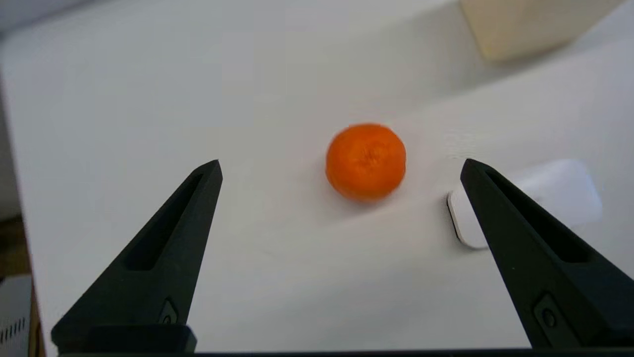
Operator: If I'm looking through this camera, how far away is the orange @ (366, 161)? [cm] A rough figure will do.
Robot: About 26 centimetres
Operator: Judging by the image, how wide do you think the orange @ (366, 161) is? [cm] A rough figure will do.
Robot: About 7 centimetres
